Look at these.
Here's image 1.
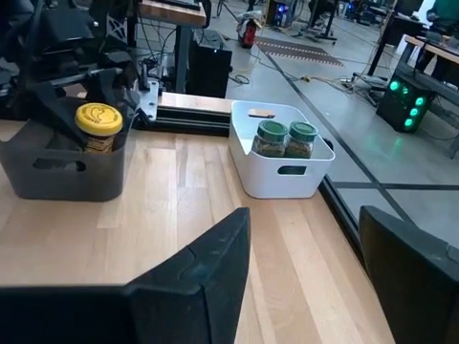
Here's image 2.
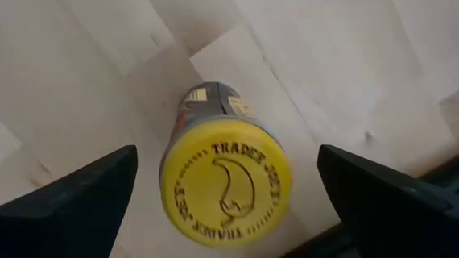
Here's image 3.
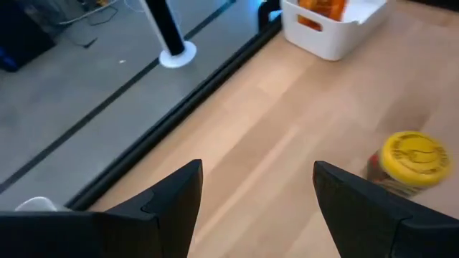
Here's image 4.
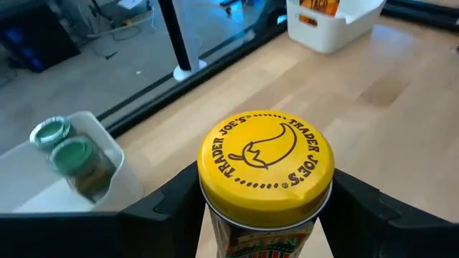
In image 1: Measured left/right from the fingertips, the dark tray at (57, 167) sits 26.6 cm left.
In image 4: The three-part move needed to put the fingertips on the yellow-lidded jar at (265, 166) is 0.1 cm right, 1.8 cm up and 2.7 cm back.
